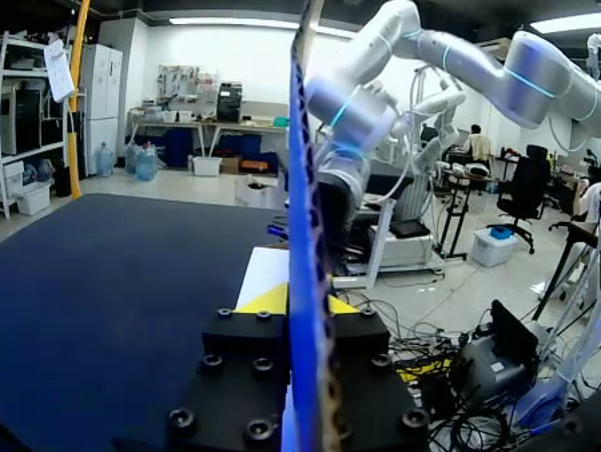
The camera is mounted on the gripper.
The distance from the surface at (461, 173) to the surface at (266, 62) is 3.84 m.
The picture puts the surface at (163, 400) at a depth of 0.21 m.
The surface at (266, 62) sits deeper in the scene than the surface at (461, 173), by 2.42 m.
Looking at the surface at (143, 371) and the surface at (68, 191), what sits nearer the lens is the surface at (143, 371).
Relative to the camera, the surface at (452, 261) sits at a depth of 2.15 m.
